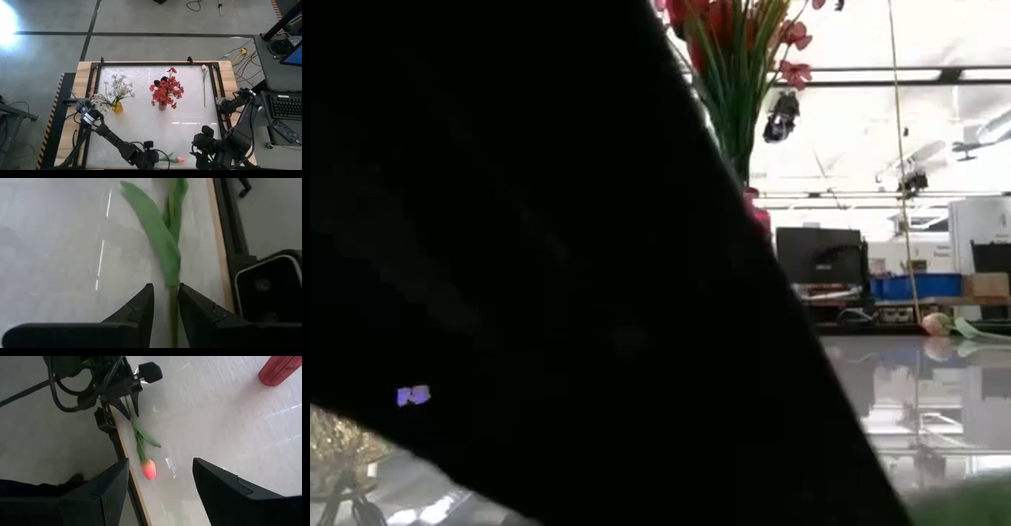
### the depth at pixel column 29, row 388? Use mm.
about 1545 millimetres

### the depth at pixel column 268, row 451? Use mm.
about 325 millimetres

### the depth at the pink tulip at column 149, row 469? Use mm.
about 348 millimetres

### the depth at pixel column 19, row 408? Use mm.
about 1521 millimetres

